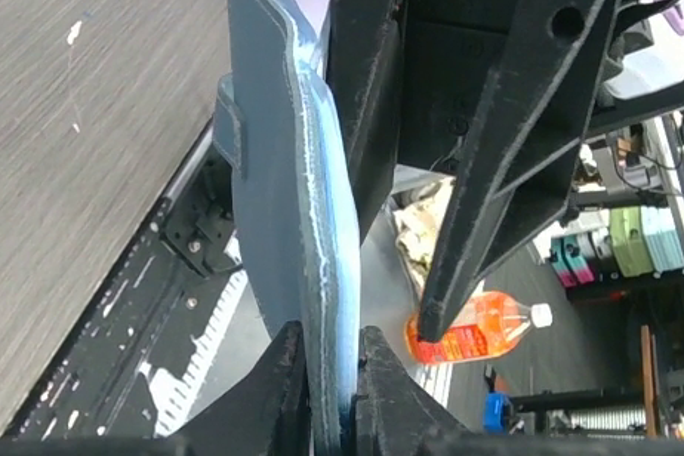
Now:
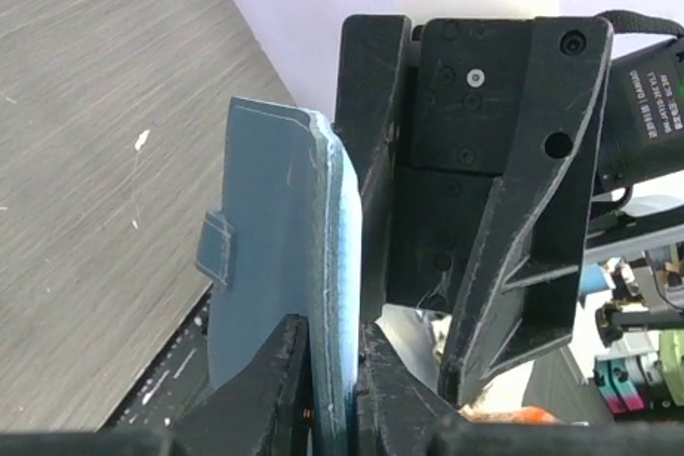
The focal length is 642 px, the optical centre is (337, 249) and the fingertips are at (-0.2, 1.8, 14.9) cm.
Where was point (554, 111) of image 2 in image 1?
out of view
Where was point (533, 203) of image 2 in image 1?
[532, 104]
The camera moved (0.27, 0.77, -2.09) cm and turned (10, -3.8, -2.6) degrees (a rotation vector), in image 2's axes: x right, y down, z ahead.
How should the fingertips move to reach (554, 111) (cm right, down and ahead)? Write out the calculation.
Same point in image 1: out of view, so can't triangulate
Estimated depth ≈ 18.2 cm
Right of the camera = (x − centre x) × depth / focal length = (554 − 337) × 18.2 / 642 = 6.2 cm
Down from the camera = (y − centre y) × depth / focal length = (111 − 249) × 18.2 / 642 = -3.9 cm
From the fingertips = (right, down, depth) − fingertips = (6.2, -3.9, 18.2) − (-0.2, 1.8, 14.9) = (6.4, -5.7, 3.3) cm
If I closed now, would that point be between the fingertips? no
